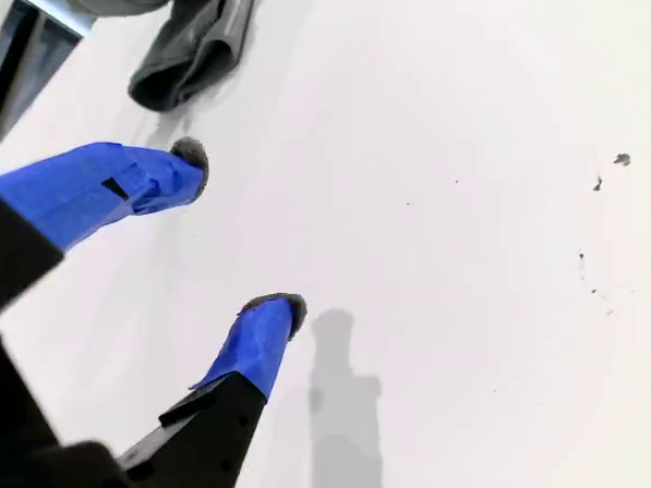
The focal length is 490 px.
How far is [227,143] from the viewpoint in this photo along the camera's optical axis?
0.250 metres

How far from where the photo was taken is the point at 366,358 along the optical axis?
0.157 meters

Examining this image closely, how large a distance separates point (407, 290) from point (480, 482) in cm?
5.7

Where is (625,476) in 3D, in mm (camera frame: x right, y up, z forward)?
(63, -49, 104)

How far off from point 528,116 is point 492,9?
49 millimetres

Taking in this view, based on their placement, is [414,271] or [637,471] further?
[414,271]

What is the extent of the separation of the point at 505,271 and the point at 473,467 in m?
0.052

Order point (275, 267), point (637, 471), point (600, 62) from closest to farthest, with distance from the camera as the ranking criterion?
1. point (637, 471)
2. point (600, 62)
3. point (275, 267)

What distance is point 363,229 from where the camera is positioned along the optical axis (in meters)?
0.178

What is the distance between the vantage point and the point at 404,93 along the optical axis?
18.7 centimetres

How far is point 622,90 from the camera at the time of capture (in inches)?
5.32

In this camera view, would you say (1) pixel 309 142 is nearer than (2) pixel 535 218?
No

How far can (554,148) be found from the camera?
5.60 inches

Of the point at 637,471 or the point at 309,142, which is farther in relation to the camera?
the point at 309,142

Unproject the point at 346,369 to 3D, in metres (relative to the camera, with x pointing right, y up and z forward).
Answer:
(0.007, -0.041, 0.161)

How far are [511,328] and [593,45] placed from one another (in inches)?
3.40

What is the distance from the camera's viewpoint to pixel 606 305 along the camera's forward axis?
0.118 metres

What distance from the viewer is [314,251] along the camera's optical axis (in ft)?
0.618

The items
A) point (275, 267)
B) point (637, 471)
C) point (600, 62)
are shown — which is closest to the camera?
point (637, 471)

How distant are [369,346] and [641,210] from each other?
0.275ft

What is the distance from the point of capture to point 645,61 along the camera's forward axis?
134 millimetres

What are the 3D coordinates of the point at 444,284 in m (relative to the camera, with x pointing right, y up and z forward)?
(0.036, -0.012, 0.149)

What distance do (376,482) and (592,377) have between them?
0.065 meters
